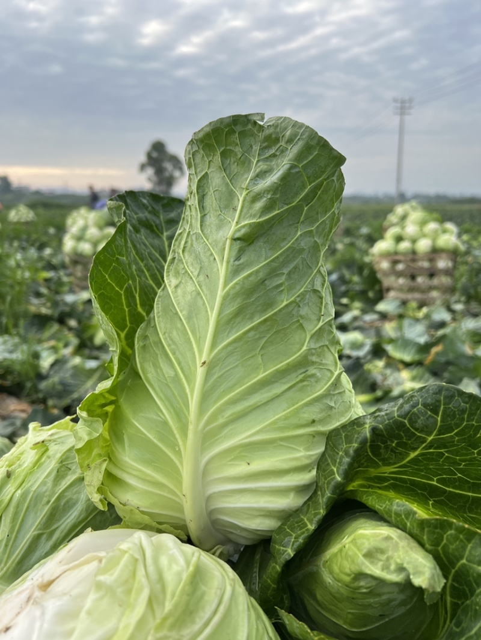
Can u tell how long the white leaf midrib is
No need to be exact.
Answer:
28 cm
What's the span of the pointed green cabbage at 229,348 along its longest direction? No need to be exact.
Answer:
29 cm
